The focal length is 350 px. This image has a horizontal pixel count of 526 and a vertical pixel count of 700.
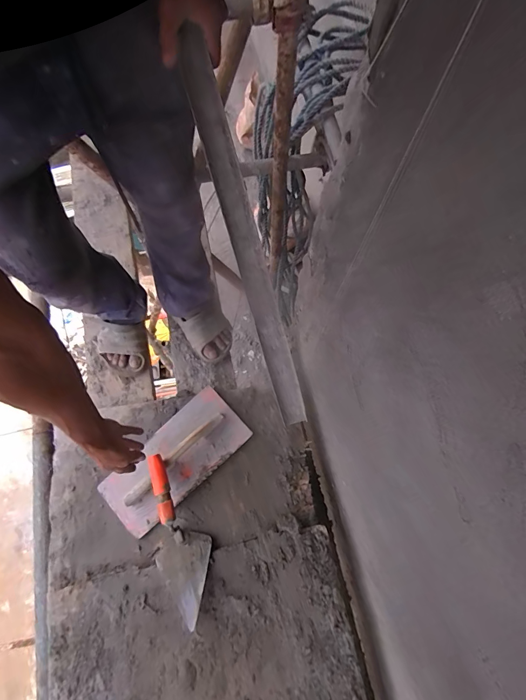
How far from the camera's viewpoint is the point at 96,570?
713 mm

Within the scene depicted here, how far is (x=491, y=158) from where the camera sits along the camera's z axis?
244mm

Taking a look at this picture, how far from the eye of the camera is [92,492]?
773 mm

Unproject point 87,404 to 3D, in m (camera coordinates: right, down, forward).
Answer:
(-0.236, 0.074, 0.473)

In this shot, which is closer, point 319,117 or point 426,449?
point 426,449

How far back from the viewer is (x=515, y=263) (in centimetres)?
23.9

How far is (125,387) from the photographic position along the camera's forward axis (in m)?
0.868

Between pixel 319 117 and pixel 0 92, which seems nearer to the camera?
pixel 0 92

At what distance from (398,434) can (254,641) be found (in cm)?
53.6

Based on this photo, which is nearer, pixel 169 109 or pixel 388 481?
pixel 169 109

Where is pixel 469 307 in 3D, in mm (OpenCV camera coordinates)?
(171, -36, 291)

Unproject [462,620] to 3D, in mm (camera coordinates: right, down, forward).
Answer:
(228, 311, 403)

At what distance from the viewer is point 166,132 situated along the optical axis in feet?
1.543

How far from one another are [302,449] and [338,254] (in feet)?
1.559

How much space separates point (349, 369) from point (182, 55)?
49.0 centimetres

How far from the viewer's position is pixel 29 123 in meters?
0.412

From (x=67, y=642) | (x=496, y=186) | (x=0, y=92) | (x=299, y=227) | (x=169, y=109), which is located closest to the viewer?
(x=496, y=186)

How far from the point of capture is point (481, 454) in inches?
12.21

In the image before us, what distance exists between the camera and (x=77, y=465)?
30.76 inches

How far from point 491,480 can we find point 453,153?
27.3 centimetres

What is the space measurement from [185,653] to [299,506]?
344 millimetres

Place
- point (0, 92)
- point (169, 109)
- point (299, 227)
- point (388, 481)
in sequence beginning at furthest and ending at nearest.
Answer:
point (299, 227), point (388, 481), point (169, 109), point (0, 92)

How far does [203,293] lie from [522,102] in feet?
2.204
